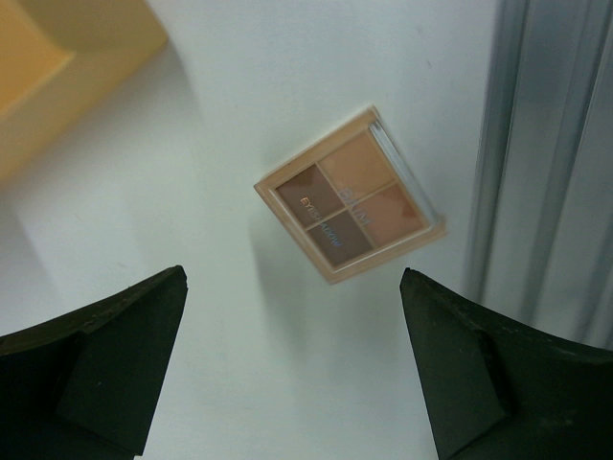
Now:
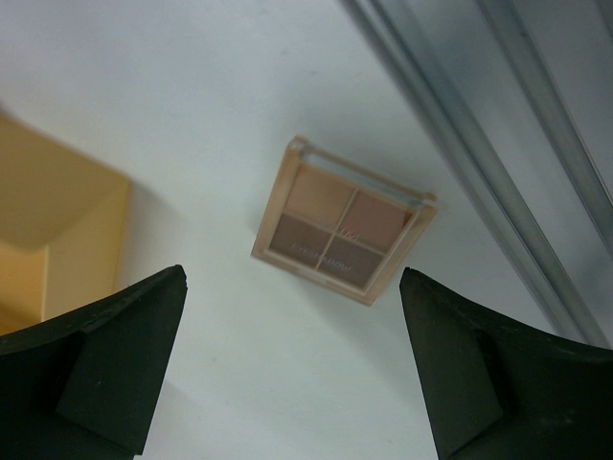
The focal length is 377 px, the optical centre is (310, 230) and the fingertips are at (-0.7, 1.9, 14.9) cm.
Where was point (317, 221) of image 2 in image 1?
[338, 189]
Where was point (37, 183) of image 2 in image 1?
out of view
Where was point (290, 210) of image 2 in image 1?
[322, 166]
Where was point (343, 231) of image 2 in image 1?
[357, 210]
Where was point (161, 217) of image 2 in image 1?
[176, 97]
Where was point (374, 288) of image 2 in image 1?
[344, 272]
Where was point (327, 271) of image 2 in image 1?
[313, 237]
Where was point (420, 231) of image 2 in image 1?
[420, 243]
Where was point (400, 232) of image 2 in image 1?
[403, 236]
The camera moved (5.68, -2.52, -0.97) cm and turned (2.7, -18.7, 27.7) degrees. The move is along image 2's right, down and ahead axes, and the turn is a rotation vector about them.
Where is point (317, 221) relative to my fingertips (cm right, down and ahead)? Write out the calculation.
Same point in image 1: (338, 189)
Lens distortion: small
Corrected for the turn = (338, 189) rotated by (-2.7, 18.7, -27.7) degrees = (444, 165)
Shift in x = 444 - 317 = 127 px
Pixels from centre = 444 - 310 = 134 px
Depth = (focal length * move right - pixels from centre * move ahead) / shift = (377 * 5.68 - 134 * (-0.97)) / 127 = (2141.36 - (-129.98)) / 127 = 2271.34 / 127 = 17.9 cm
Right of the camera = (x - centre x) * depth / focal length = (317 - 310) * 17.9 / 377 = 0.3 cm
Down from the camera = (y - centre y) * depth / focal length = (221 - 230) * 17.9 / 377 = -0.4 cm
From the fingertips = (right, down, depth) - fingertips = (0.3, -0.4, 17.9) - (-0.7, 1.9, 14.9) = (1.0, -2.3, 3.0) cm
If I closed now, would that point be between the fingertips? no
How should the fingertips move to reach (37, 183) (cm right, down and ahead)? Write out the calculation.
Same point in image 1: out of view, so can't triangulate
Depth by eye ~ 17.0 cm
Right of the camera ~ -12.5 cm
Down from the camera ~ -2.2 cm
From the fingertips = (right, down, depth) - fingertips = (-12.5, -2.2, 17.0) - (-0.7, 1.9, 14.9) = (-11.8, -4.1, 2.1) cm
If I closed now, would that point be between the fingertips? no
